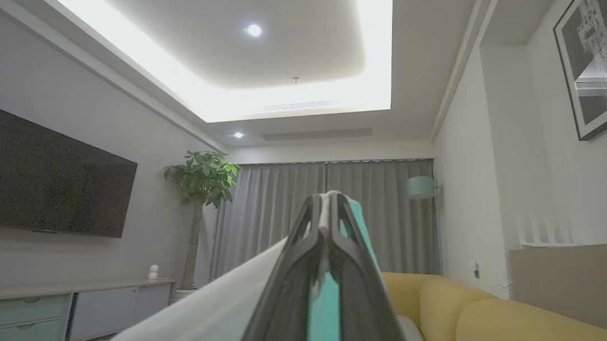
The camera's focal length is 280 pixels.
Question: From where the camera is, is point [582, 188] the more distant one compared to point [451, 8]? Reply YES or NO.
Answer: NO.

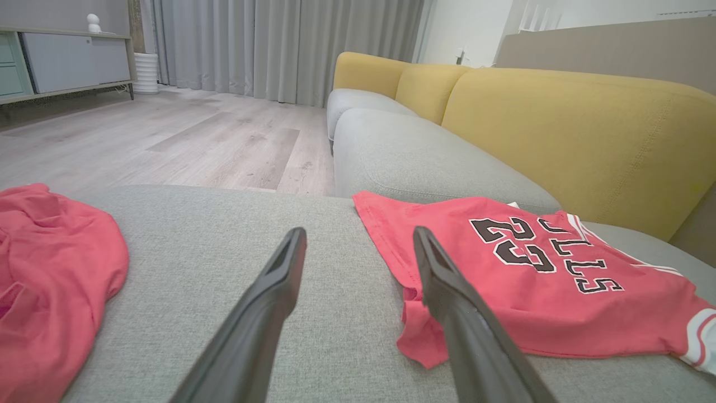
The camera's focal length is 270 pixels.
Question: From where the camera is, is point [192, 170] the more distant one compared to point [552, 192]? Reply YES or NO.
Answer: YES.

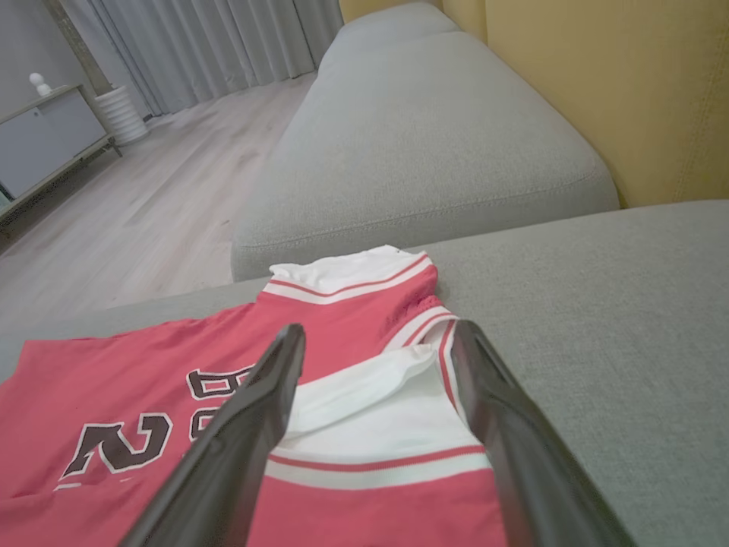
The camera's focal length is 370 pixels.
Question: From where the camera is, is point [395, 47] the more distant one compared to point [8, 31]? Reply YES or NO.
Answer: NO.

